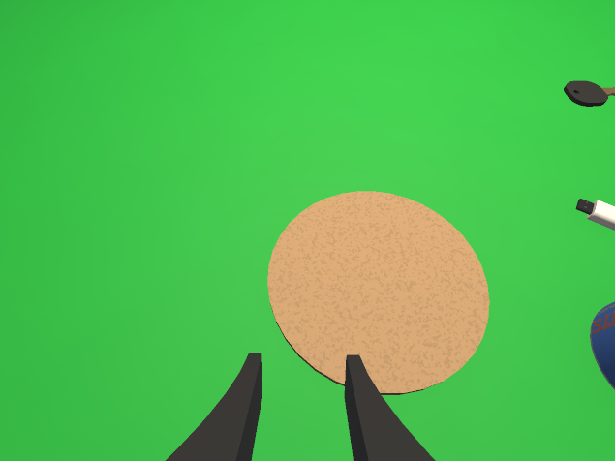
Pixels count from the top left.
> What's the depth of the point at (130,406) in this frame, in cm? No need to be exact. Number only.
14
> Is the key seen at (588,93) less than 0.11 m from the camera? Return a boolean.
False
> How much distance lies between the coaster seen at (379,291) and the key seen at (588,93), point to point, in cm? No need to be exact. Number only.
22
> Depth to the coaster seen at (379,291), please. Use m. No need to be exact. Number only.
0.16
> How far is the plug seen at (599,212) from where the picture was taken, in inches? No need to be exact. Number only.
7
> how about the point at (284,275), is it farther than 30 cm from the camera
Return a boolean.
False
